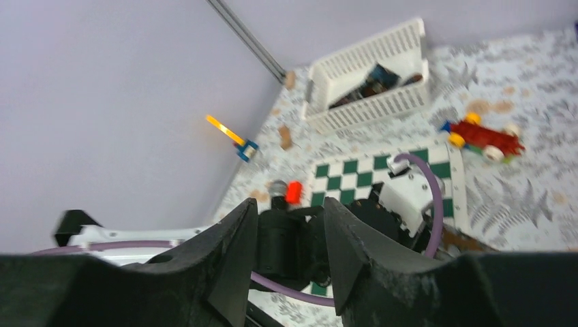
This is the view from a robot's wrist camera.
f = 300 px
What depth does the camera see the spot at pixel (221, 101) at? About 94.1 centimeters.
Can you tell if the spot at pixel (371, 137) is more than 130 centimeters away from the camera? No
What is the depth value of the spot at pixel (371, 20)? Approximately 71.7 centimeters.
Depth to the spot at pixel (192, 248), please. It's roughly 8.4 centimeters from the lens.
Now find how far the spot at pixel (371, 20) is from the spot at pixel (192, 248). The distance is about 77.3 centimeters.
quick q: the spot at pixel (437, 34) farther from cam than the spot at pixel (521, 143)? Yes
What's the distance to the spot at pixel (258, 250) from the camera position? I'd estimate 30.2 centimeters.
what's the real distance the spot at pixel (437, 34) to the spot at pixel (371, 137) Around 28.5 centimeters, point to point.
